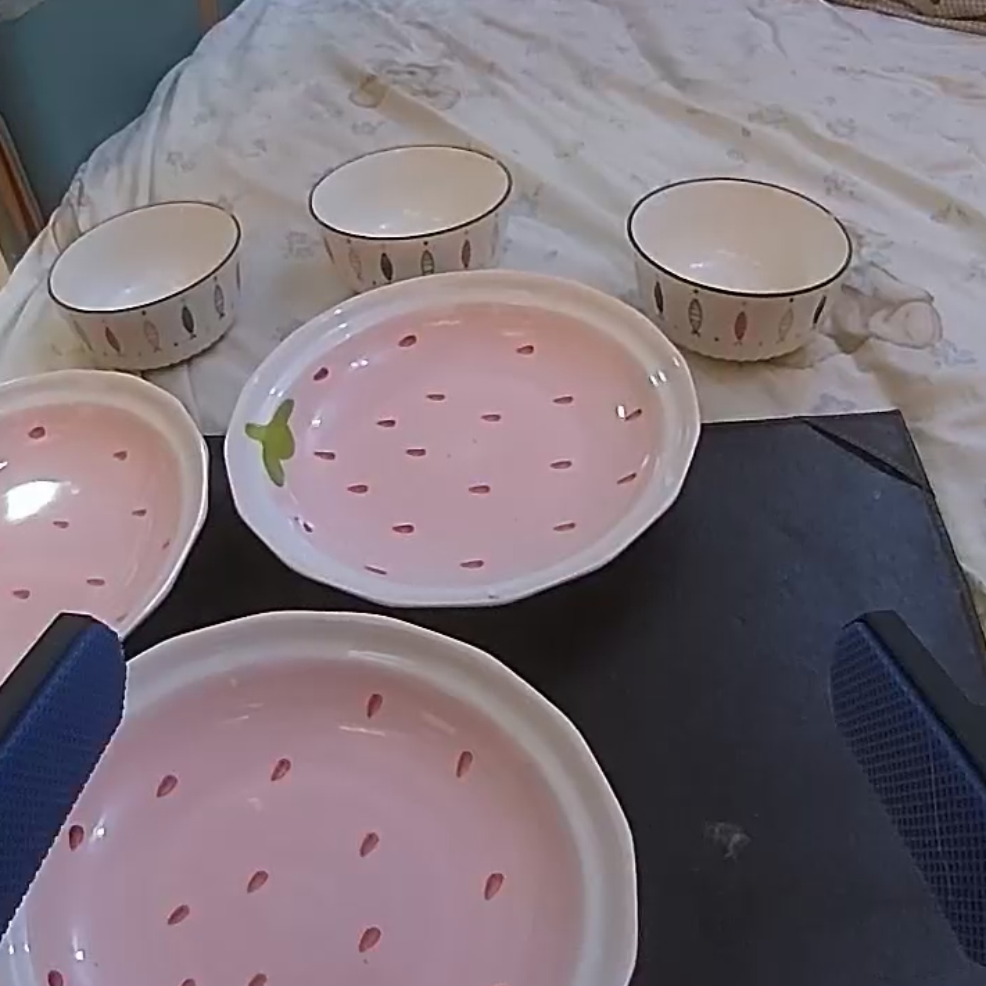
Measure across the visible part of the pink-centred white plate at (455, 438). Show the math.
Real span ≈ 19.3 cm
Edges: (232, 486), (694, 393)
Span in the image = √((694 - 232)² + (486 - 393)²) = 471 px
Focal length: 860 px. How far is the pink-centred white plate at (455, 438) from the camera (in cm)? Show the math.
Depth = focal length × real span / span in the image = 860 × 19.3 / 471 = 35.2 cm
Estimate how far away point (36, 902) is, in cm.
20.3
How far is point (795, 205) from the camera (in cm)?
43.4
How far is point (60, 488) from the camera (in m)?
0.370
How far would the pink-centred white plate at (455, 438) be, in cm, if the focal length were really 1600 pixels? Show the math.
Depth = focal length × real span / span in the image = 1600 × 19.3 / 471 = 65.6 cm
